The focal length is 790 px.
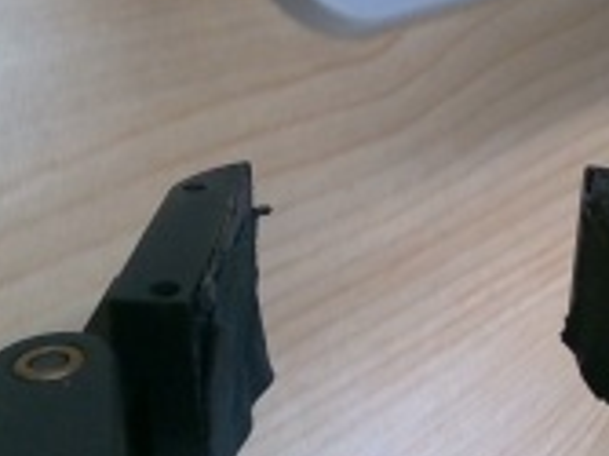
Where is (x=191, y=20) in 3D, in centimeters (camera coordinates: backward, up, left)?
(-16.8, 4.4, 2.4)

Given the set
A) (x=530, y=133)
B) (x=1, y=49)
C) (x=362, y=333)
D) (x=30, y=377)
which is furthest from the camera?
(x=530, y=133)

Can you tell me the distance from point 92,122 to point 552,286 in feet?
0.424

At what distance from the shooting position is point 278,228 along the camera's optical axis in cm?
17.5

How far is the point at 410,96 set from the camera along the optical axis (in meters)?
0.195

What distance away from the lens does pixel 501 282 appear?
20.6 cm

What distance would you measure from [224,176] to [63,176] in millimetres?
58

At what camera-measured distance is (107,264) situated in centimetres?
15.6

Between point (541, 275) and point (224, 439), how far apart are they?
0.480ft

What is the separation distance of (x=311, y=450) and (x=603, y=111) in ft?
0.435

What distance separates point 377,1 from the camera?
179mm

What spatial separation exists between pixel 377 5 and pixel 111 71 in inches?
2.42

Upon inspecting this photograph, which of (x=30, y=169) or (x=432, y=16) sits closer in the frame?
(x=30, y=169)

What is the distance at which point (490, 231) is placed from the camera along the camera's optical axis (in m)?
0.205

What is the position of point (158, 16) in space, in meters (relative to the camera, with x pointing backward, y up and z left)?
(-0.164, 0.044, 0.030)

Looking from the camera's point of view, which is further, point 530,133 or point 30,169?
point 530,133

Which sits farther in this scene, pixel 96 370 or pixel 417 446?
pixel 417 446

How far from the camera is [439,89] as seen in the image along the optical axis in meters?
0.200

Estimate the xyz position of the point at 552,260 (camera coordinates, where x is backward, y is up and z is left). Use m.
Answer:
(-0.216, -0.009, -0.069)

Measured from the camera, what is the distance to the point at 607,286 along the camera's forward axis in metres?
0.093

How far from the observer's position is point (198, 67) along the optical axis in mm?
168

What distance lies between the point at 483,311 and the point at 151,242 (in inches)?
5.22

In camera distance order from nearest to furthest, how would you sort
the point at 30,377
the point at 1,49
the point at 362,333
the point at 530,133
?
1. the point at 30,377
2. the point at 1,49
3. the point at 362,333
4. the point at 530,133
